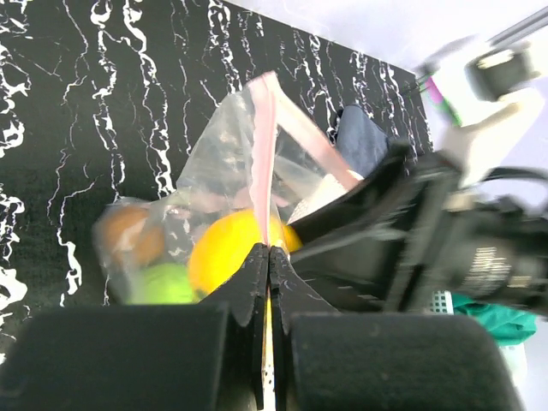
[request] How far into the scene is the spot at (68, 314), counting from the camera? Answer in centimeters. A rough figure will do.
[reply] 3cm
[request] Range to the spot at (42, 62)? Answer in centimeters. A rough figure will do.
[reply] 36cm
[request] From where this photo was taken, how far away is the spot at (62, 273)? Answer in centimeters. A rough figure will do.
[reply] 33cm
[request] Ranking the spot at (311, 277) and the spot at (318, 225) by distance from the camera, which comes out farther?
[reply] The spot at (318, 225)
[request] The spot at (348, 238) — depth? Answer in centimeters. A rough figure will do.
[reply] 17cm
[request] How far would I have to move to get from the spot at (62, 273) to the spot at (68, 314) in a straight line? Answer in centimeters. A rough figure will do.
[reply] 36cm
